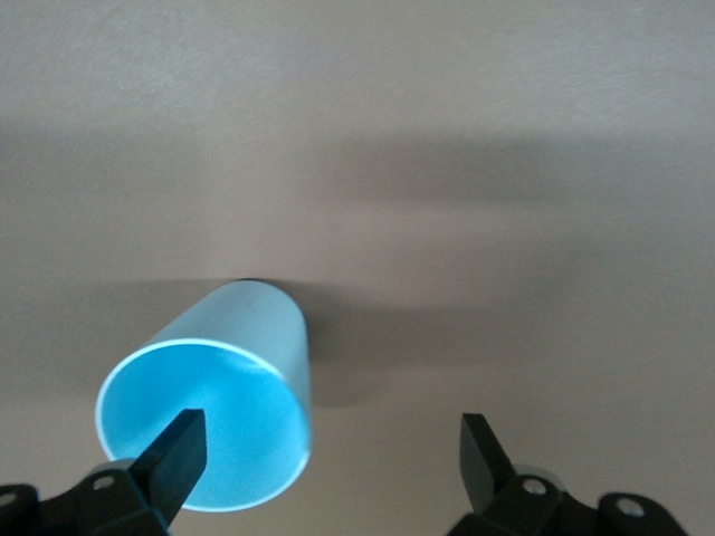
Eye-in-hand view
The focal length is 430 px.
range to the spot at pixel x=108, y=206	207 millimeters
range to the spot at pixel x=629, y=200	219 millimeters
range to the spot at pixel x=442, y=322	238 millimeters
